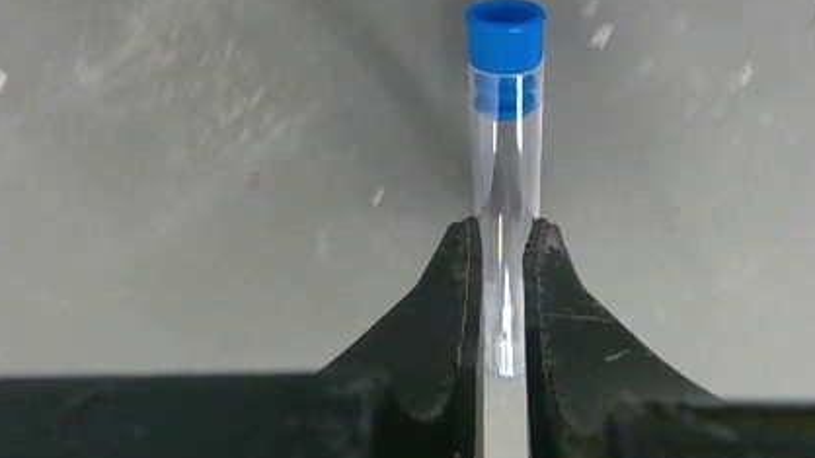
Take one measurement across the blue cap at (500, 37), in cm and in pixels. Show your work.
True size ≈ 1.3 cm
Edges: (468, 37), (543, 37)
Size in pixels = 543 - 468 = 75 px
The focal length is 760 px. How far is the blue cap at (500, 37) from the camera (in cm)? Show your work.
Distance from the camera = focal length * true size / size in pixels = 760 * 1.3 / 75 = 13.2 cm
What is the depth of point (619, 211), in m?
0.159
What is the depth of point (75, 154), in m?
0.148
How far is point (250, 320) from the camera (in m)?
0.169
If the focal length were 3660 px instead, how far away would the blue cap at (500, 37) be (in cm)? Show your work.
Distance from the camera = focal length * true size / size in pixels = 3660 * 1.3 / 75 = 63.4 cm
